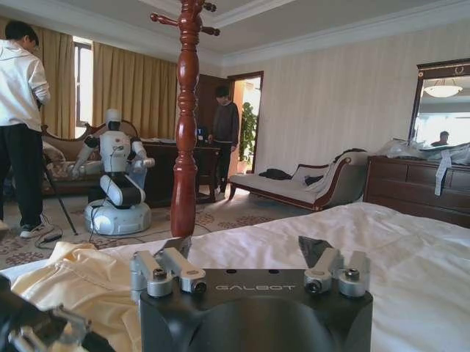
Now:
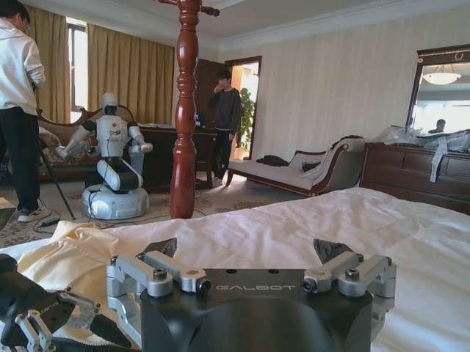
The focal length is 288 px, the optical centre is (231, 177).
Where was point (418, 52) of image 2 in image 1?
[419, 66]
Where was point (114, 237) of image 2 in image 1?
[112, 258]
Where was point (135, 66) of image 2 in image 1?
[139, 82]
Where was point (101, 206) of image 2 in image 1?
[104, 221]
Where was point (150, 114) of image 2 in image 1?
[153, 129]
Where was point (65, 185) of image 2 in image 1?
[68, 201]
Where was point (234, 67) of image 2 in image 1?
[236, 82]
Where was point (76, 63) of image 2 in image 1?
[81, 80]
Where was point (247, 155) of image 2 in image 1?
[249, 168]
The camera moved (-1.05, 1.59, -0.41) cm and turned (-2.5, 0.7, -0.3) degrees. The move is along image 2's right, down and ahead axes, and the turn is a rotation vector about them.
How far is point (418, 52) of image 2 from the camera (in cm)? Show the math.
Same point in image 1: (419, 66)
Lens distortion: small
Corrected for the turn = (419, 66) rotated by (2.5, -0.7, 0.3) degrees = (418, 53)
Parallax in y = 53 - 52 = 1 px, too small to triangulate
Estimated depth: about 304.1 cm
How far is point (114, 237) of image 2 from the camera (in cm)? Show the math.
Same point in image 1: (112, 258)
Lens distortion: small
Corrected for the turn = (112, 258) rotated by (2.5, -0.7, 0.3) degrees = (109, 244)
Parallax in y = 244 - 237 = 7 px, too small to triangulate
Estimated depth: about 64.8 cm
